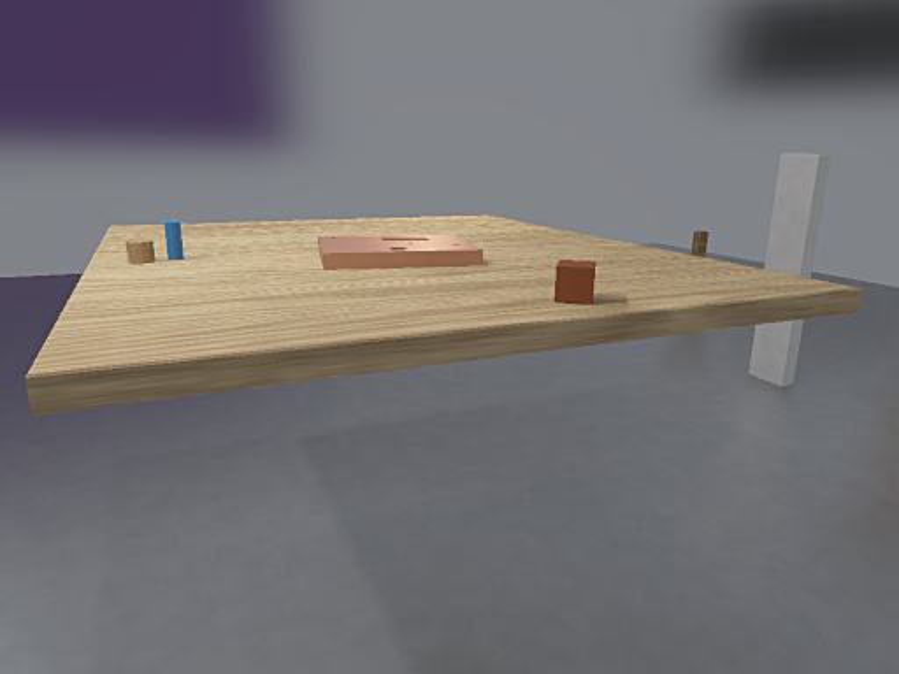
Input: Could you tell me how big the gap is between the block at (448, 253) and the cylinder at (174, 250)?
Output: About 18.8 cm.
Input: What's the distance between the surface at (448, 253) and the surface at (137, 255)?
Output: About 41.7 cm.
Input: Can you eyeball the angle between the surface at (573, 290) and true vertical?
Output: About 0 deg.
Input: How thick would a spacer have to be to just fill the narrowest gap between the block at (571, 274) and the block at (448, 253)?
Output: About 20.0 cm.
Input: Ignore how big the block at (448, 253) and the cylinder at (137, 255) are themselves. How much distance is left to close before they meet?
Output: About 22.3 cm.
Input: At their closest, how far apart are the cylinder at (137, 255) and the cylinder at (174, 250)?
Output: About 1.6 cm.
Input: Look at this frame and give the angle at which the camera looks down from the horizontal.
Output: About 16 deg.
